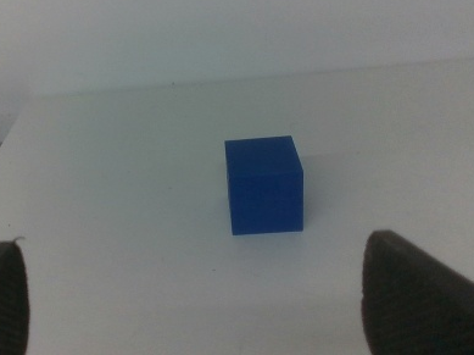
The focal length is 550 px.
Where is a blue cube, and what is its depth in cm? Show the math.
Pixel: (262, 159)
Opposite edges: (262, 137), (268, 232)
Size in pixels = sqrt((268 - 262)^2 + (232 - 137)^2) = 95 px
Actual size ≈ 6.8 cm
Depth = focal length * actual size / size in pixels = 550 * 6.8 / 95 = 39.4 cm
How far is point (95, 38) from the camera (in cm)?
61.2
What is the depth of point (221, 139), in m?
0.520
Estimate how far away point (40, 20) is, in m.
0.603
